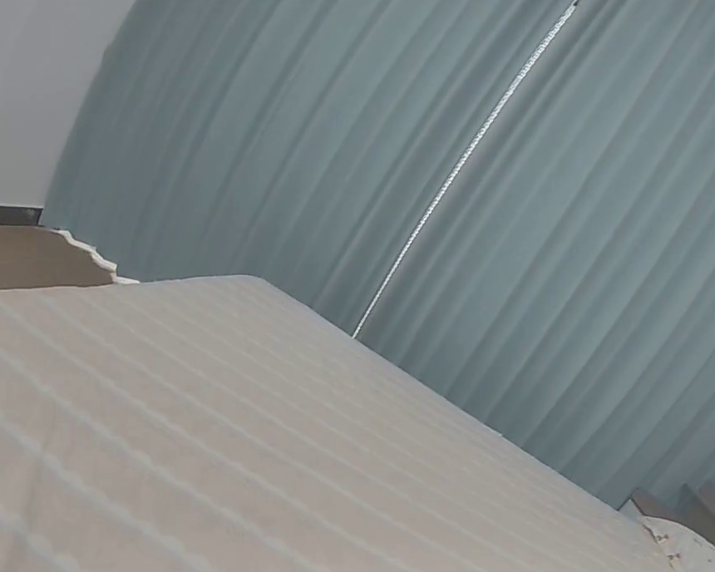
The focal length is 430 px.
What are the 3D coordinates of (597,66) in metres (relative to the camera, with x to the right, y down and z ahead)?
(0.806, -0.836, 1.397)

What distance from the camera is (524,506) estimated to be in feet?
2.558

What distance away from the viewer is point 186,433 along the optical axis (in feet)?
1.627

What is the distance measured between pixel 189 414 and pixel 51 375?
0.179 meters

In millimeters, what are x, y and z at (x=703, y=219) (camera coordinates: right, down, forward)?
(1227, -327, 1314)

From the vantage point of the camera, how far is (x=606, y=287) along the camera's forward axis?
4.627 ft

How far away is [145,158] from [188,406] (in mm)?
1599

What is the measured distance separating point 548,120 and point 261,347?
124.9 cm

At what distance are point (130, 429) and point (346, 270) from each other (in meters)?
1.218

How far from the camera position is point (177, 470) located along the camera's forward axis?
42.6 centimetres

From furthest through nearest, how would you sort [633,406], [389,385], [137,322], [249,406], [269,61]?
[269,61] → [633,406] → [389,385] → [137,322] → [249,406]

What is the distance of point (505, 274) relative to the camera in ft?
4.909

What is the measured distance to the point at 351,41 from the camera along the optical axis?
5.241 feet

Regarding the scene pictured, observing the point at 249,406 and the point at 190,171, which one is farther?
the point at 190,171

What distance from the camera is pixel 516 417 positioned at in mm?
1495

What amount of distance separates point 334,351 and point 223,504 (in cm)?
70.0

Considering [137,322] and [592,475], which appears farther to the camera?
[592,475]

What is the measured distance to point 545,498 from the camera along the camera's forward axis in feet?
2.913

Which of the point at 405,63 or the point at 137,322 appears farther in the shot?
the point at 405,63

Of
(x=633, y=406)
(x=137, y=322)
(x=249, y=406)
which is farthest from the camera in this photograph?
(x=633, y=406)

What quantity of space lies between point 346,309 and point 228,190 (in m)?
0.663

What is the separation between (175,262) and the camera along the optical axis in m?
1.801

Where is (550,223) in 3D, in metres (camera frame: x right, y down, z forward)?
(0.661, -0.245, 1.453)
